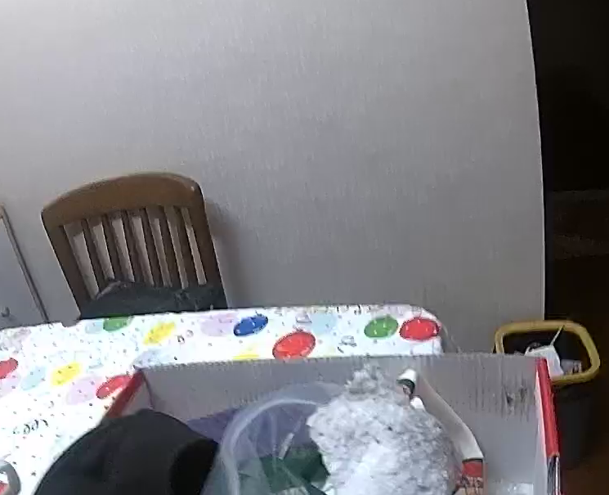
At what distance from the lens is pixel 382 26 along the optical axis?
46.32 inches

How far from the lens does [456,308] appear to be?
1.397 metres

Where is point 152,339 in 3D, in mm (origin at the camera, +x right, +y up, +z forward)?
(-171, -101, 664)

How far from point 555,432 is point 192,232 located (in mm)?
1120

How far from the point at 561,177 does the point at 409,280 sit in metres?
1.722

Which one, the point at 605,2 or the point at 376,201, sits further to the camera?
the point at 605,2

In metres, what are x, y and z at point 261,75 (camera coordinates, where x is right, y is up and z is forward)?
(-0.085, 0.363, 1.245)

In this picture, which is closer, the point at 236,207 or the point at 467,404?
the point at 467,404

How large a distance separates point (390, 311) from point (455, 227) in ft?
2.454

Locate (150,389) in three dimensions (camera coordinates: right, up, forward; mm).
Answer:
(-109, -98, 413)

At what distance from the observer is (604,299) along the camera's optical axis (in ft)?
6.302

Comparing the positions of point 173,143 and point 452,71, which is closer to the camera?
point 452,71

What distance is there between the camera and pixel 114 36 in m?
1.237

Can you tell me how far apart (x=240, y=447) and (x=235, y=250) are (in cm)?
115.0

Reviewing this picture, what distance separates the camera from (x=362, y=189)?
131.5 centimetres

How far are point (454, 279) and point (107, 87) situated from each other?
2.917ft

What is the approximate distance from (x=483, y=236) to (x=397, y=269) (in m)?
0.210

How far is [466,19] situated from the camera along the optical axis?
1147 millimetres

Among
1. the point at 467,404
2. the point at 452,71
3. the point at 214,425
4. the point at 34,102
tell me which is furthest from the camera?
the point at 34,102

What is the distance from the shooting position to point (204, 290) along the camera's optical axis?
4.268 feet

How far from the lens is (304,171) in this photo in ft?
4.316

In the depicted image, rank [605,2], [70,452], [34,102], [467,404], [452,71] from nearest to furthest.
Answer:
1. [70,452]
2. [467,404]
3. [452,71]
4. [34,102]
5. [605,2]

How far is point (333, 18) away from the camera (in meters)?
1.182
